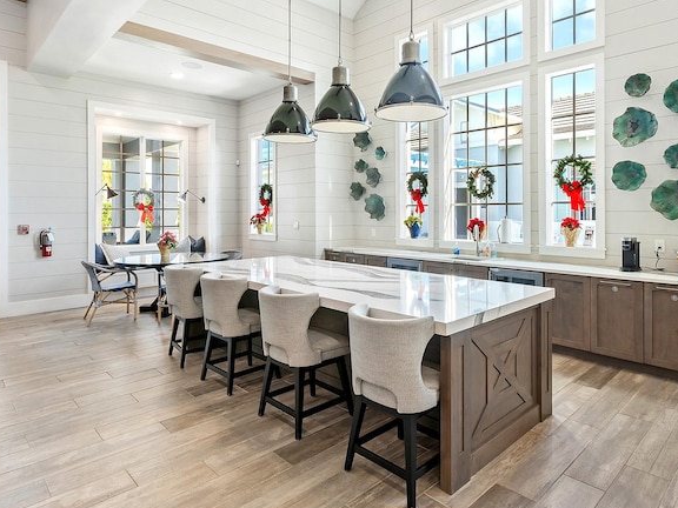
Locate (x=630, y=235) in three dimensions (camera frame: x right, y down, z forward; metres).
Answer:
(2.69, -0.17, 4.23)

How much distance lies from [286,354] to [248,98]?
653 cm

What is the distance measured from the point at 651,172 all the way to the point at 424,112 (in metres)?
2.35

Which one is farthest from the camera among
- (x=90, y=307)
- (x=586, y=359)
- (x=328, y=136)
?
(x=328, y=136)

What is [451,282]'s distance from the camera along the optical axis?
10.5ft

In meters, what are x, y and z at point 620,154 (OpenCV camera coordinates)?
(2.63, -0.93, 4.25)

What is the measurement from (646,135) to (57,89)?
22.8 ft

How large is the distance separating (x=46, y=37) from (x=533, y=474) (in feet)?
18.9

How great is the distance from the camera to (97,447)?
2.65 m

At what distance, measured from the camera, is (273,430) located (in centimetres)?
281

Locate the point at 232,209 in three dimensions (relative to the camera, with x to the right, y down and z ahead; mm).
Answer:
(-1951, -813, 8528)

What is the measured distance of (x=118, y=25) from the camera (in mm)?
4415

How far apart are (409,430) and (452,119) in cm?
457

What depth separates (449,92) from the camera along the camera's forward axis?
570 centimetres

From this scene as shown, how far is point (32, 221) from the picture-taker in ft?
19.9

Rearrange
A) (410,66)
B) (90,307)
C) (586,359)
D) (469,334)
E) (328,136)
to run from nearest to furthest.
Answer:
1. (469,334)
2. (410,66)
3. (586,359)
4. (90,307)
5. (328,136)

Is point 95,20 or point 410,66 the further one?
point 95,20

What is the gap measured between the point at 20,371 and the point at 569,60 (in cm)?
580

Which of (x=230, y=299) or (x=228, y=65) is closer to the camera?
(x=230, y=299)

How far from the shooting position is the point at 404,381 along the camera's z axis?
208 cm

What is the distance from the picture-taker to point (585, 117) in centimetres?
460

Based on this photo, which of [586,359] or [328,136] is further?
[328,136]

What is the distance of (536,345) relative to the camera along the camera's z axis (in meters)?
2.81
